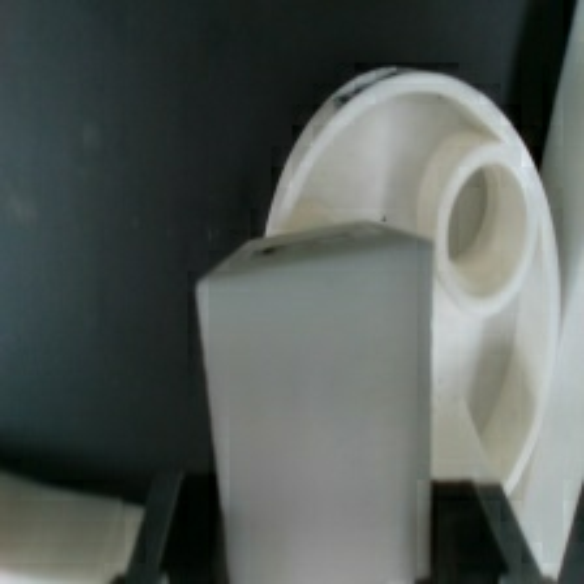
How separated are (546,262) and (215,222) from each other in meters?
0.114

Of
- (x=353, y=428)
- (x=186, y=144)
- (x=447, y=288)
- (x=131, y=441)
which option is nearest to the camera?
(x=353, y=428)

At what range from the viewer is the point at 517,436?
0.148 meters

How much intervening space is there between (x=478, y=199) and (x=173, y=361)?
0.405 ft

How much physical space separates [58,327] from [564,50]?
0.201 m

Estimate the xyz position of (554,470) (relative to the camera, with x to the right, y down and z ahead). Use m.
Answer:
(0.092, 0.037, 0.147)

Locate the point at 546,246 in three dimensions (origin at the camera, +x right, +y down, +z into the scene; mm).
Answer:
(79, -7, 131)

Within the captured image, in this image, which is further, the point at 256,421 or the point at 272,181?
the point at 272,181

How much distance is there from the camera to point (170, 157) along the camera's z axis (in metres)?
0.153

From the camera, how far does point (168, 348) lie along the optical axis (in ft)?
0.549

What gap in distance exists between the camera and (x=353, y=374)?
0.249ft

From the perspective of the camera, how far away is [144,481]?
17.9 cm

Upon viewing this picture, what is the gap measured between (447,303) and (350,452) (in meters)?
0.092

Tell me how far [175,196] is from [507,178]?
115mm

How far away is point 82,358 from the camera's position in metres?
0.167

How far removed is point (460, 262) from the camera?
0.498 ft

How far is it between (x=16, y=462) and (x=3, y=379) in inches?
0.87

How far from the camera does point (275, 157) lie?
0.154 m

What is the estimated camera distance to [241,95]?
14.9cm

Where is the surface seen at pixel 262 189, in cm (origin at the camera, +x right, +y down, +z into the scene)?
(-1.3, -2.1, 15.6)

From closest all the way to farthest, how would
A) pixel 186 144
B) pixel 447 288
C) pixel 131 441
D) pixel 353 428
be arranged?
pixel 353 428, pixel 447 288, pixel 186 144, pixel 131 441

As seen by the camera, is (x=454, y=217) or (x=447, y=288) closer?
(x=447, y=288)
